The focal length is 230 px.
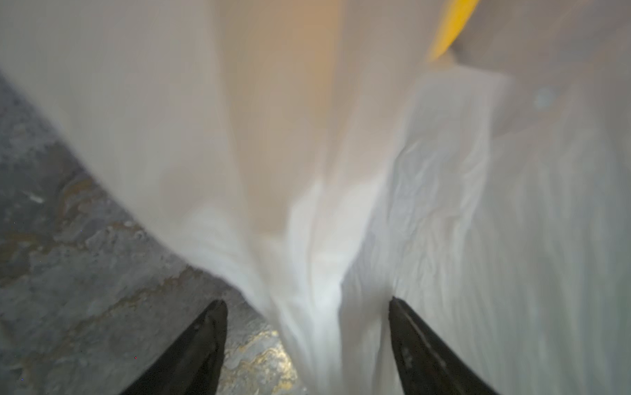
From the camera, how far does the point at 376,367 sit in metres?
0.122

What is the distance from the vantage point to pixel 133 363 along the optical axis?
102 mm

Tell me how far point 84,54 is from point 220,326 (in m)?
0.120

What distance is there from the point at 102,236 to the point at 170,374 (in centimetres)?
6.5

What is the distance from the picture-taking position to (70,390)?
98 mm

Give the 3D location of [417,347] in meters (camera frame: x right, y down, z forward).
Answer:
(0.031, 0.042, 0.074)

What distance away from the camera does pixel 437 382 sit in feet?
0.212

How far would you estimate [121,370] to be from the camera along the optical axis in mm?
101

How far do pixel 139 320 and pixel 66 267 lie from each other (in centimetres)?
3.5

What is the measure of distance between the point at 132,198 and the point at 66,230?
0.026 meters

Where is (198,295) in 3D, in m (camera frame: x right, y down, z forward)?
(-0.052, 0.040, 0.105)

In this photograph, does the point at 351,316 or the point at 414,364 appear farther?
the point at 351,316

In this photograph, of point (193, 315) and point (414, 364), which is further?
point (193, 315)

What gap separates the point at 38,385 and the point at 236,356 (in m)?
0.076

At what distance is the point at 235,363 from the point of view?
0.364ft

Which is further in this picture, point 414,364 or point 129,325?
point 129,325

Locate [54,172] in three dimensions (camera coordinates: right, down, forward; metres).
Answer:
(-0.103, -0.009, 0.089)

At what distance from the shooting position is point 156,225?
10.0cm

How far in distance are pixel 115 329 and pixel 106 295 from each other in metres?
0.014

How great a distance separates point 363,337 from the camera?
12.2cm

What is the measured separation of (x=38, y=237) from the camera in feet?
0.296
